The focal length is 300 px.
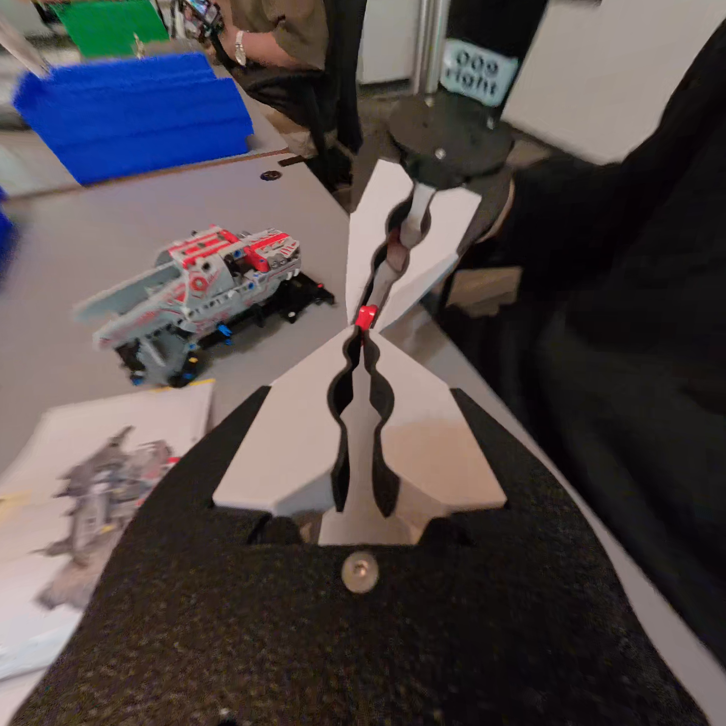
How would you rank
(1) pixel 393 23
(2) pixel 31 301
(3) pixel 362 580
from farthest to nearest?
1. (1) pixel 393 23
2. (2) pixel 31 301
3. (3) pixel 362 580

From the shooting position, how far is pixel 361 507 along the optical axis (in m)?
0.20

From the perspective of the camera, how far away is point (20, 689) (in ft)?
0.49

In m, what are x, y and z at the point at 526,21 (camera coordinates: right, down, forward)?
(0.074, -0.154, 0.137)

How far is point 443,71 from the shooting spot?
179mm

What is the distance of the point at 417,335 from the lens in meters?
0.29

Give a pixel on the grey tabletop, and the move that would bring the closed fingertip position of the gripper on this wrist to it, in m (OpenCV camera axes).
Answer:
(98, 243), offset (-0.332, -0.135, 0.230)

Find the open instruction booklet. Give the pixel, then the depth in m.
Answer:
[98, 471], 0.200 m

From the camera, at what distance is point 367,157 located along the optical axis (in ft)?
0.59

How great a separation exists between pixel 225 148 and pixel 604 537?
0.70 metres

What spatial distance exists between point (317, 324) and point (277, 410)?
220mm

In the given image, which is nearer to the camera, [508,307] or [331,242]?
[508,307]

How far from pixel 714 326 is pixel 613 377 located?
0.05 meters

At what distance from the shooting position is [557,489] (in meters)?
0.07

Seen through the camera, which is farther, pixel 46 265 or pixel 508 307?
pixel 46 265

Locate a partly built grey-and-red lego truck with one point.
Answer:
(196, 298)

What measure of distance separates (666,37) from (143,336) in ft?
9.42

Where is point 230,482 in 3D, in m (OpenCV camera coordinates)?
(-0.030, 0.027, 0.068)

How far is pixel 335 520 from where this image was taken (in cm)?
19.9

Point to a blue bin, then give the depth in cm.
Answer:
(129, 118), 44.0 cm

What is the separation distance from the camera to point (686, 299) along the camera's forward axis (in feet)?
0.56
